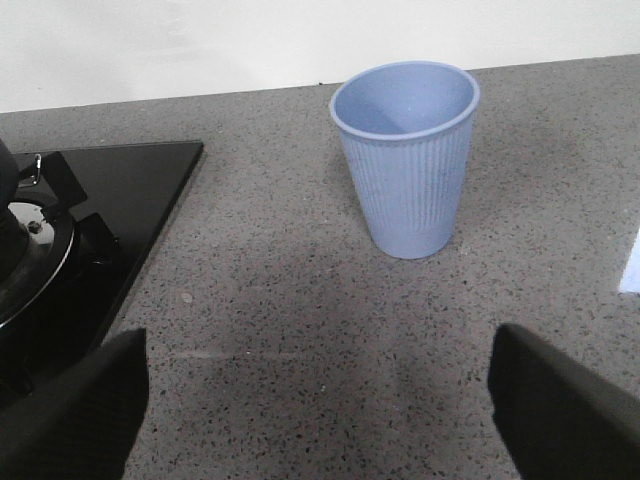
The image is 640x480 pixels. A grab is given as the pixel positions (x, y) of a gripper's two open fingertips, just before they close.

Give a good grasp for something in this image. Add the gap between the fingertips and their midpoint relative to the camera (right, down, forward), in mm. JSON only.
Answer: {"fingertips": [[330, 148], [484, 132]], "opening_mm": 90, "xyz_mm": [48, -53, 290]}

